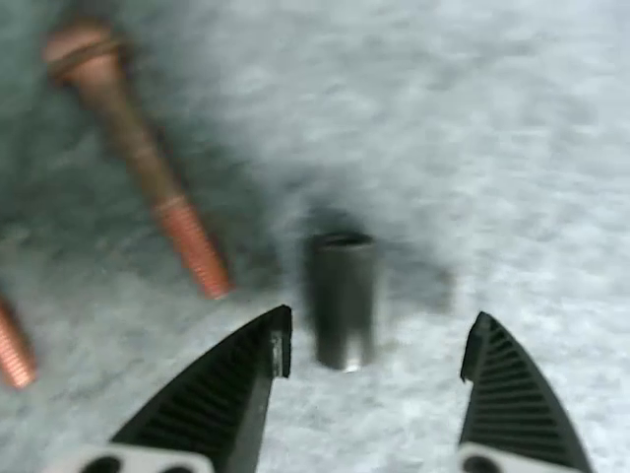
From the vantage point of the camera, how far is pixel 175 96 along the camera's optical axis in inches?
4.44

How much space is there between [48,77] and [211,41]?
42 mm

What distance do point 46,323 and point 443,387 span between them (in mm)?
116

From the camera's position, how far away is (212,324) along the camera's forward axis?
127 millimetres

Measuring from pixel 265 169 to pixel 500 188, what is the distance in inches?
2.51

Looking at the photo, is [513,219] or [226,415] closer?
[226,415]

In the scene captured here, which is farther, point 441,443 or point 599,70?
point 441,443

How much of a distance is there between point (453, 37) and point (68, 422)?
152 millimetres

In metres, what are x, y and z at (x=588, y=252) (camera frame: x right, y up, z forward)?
(0.074, -0.005, 0.126)

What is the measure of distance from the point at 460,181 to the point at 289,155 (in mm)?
46

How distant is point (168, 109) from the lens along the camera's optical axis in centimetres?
11.3

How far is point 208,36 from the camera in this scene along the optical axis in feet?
0.360

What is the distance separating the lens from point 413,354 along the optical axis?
0.131 m

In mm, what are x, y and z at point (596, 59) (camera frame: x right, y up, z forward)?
(69, 46, 115)

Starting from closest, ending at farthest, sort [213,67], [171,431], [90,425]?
[171,431]
[213,67]
[90,425]

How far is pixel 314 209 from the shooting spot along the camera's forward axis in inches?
4.74

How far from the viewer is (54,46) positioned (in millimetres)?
105

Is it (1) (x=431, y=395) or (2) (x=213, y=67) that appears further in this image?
(1) (x=431, y=395)

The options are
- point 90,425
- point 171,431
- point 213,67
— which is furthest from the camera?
point 90,425

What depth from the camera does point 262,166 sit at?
0.385 feet

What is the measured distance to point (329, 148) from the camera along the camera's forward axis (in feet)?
0.383

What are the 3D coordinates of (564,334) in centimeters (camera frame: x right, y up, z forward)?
(7.0, -2.9, 13.1)

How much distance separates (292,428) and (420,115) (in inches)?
3.85
